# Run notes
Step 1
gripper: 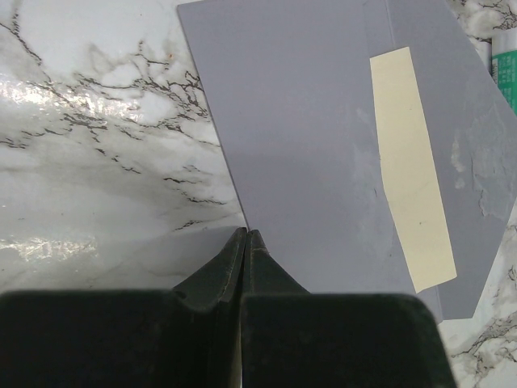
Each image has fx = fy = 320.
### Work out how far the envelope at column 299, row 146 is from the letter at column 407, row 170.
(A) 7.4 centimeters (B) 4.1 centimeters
A

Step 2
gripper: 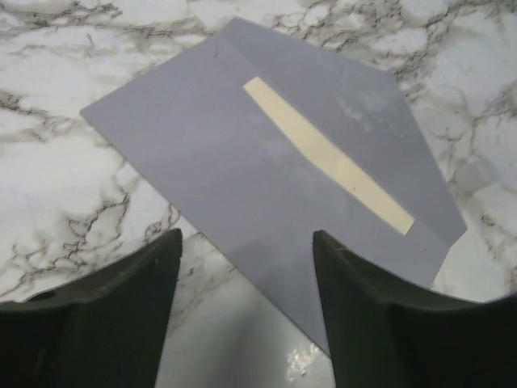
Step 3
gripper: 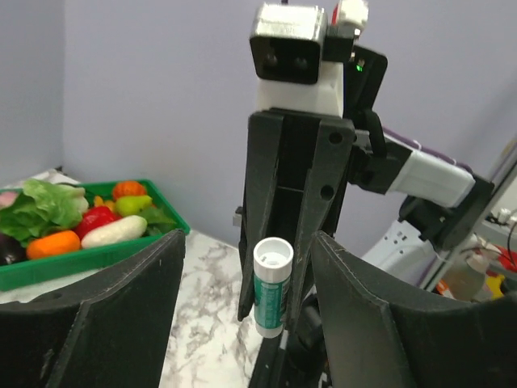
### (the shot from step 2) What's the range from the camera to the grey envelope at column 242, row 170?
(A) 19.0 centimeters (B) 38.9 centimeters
A

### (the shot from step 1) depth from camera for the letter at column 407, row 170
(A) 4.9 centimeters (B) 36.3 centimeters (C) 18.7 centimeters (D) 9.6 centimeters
C

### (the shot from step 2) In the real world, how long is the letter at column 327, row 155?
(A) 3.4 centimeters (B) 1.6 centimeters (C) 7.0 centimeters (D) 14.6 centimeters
D

